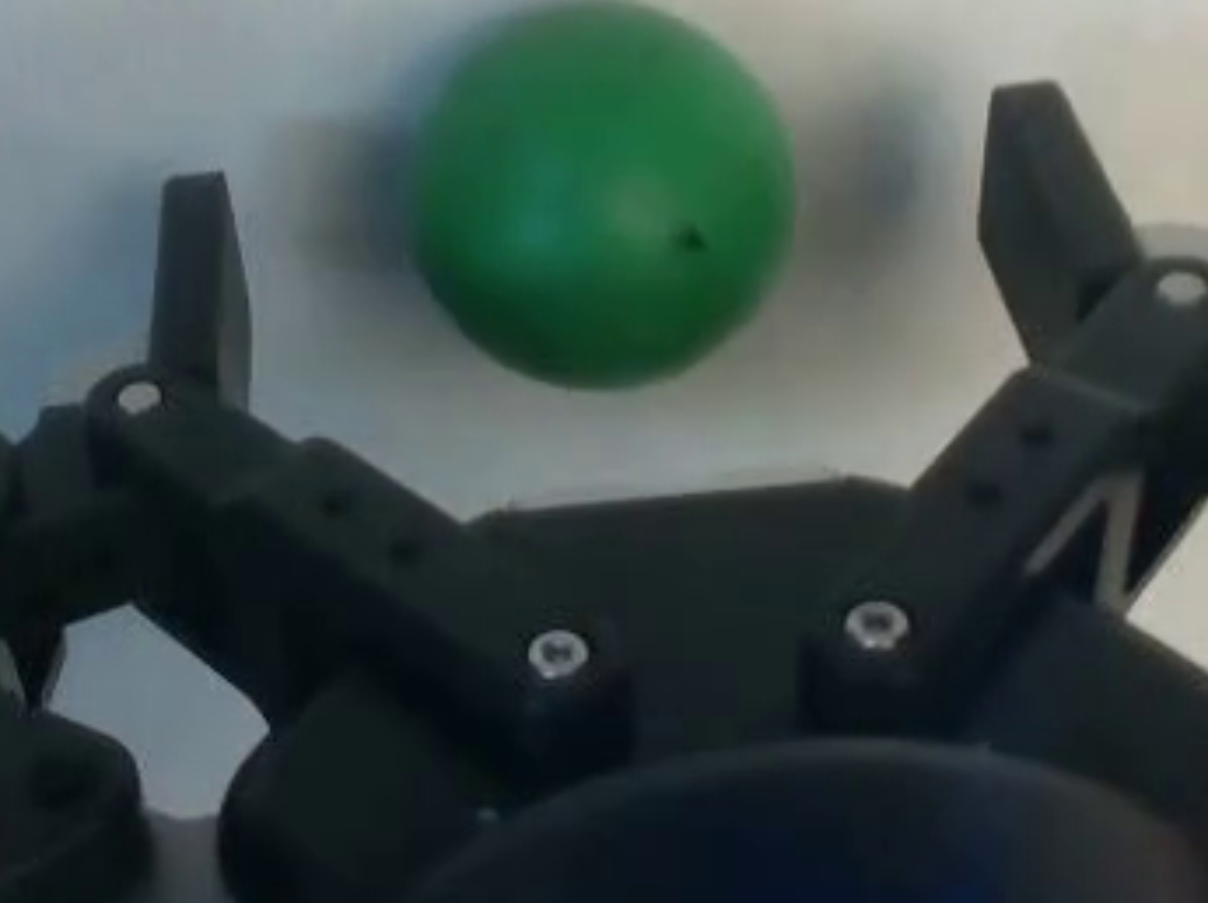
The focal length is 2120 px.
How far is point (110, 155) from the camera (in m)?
0.27
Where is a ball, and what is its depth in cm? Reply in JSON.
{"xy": [596, 194], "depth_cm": 22.5}
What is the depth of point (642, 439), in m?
0.29
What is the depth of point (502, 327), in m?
0.24
